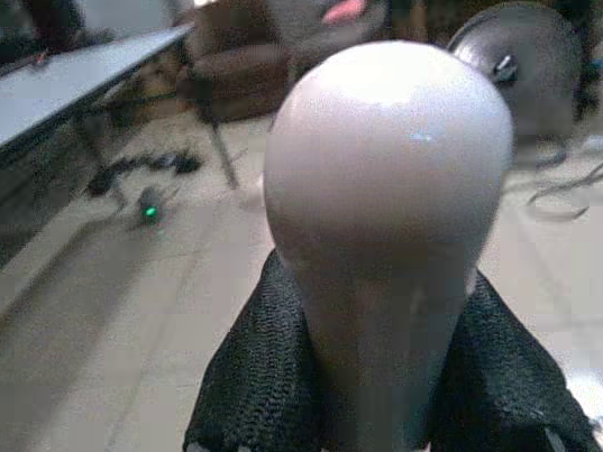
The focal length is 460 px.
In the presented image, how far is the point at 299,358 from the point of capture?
61mm

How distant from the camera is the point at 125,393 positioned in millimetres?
1038

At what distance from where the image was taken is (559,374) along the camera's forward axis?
2.97 inches

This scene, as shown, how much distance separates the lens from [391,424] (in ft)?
0.209

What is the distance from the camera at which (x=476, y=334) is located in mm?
62

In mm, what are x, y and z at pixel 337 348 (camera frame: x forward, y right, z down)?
(60, 5, 16)

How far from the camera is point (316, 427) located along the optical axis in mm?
63

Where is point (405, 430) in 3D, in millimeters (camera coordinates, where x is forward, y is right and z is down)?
(65, 15, 30)

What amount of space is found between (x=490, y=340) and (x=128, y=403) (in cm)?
110.0

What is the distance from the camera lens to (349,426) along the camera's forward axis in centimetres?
6.7

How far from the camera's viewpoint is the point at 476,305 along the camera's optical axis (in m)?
0.066

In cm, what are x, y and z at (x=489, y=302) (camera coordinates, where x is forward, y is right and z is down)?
(7.0, 3.0, 1.2)

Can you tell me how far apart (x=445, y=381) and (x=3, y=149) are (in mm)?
964

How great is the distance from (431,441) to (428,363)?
23 mm

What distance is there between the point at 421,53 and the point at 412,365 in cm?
4.1

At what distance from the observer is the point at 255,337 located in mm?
62

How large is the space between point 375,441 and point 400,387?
0.014 meters
